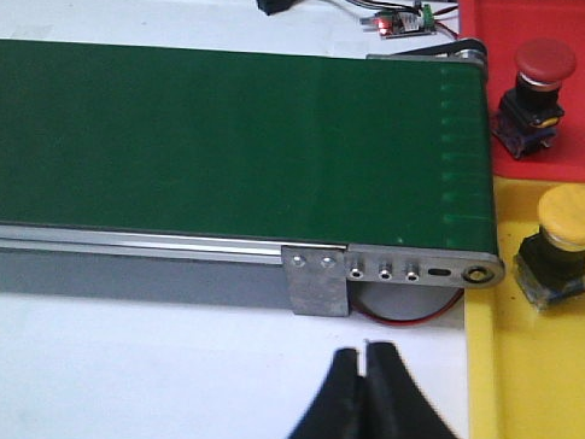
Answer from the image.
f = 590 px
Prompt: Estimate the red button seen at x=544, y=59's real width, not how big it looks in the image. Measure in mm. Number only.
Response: 36

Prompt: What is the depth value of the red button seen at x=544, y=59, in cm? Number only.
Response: 36.9

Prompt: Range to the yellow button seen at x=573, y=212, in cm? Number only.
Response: 30.0

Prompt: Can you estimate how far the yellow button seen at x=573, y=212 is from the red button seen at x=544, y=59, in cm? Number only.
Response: 11.9

